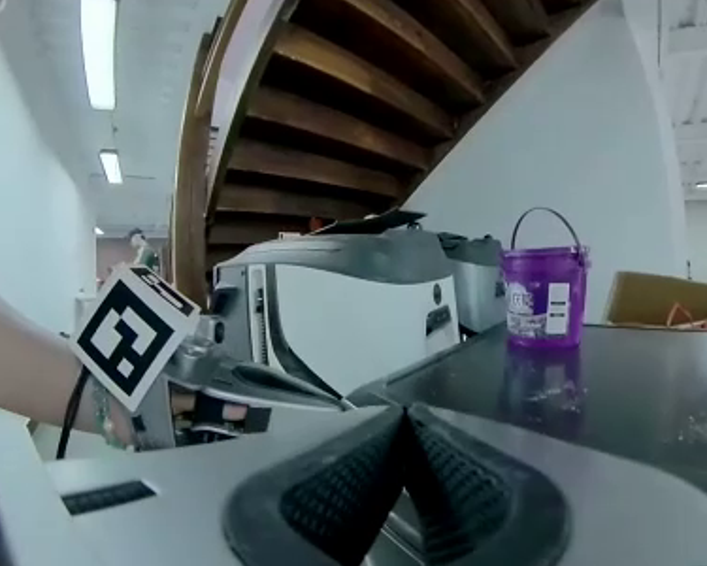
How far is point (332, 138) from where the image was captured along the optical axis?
132.6 cm

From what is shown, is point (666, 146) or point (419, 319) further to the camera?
point (666, 146)

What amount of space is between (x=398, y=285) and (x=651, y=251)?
1.349m

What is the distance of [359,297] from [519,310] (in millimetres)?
303

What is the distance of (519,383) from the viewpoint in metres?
0.302

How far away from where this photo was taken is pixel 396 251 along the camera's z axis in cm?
60.8

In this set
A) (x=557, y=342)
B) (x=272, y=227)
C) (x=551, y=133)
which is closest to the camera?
(x=557, y=342)

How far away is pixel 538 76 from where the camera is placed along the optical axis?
113.7 cm

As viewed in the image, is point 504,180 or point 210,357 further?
point 504,180

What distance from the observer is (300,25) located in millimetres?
894

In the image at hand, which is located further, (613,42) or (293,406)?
(613,42)

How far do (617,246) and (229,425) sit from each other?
162.1 centimetres

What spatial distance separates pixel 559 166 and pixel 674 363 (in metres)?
1.343

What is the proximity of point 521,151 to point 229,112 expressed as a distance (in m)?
1.477

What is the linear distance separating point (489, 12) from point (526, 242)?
1.253 metres

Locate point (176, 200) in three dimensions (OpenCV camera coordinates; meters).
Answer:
(-0.903, -0.394, 1.342)

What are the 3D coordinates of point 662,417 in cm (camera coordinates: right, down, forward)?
(28.0, 13.6, 15.6)

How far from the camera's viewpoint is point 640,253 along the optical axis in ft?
3.071

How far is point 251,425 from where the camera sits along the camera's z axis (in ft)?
0.617

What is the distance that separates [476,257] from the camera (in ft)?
3.702

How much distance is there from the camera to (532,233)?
52.62 inches

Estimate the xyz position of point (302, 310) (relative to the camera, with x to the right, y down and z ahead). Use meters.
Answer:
(-0.109, 0.058, 0.616)

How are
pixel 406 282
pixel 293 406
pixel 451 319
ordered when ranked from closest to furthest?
pixel 293 406 < pixel 406 282 < pixel 451 319
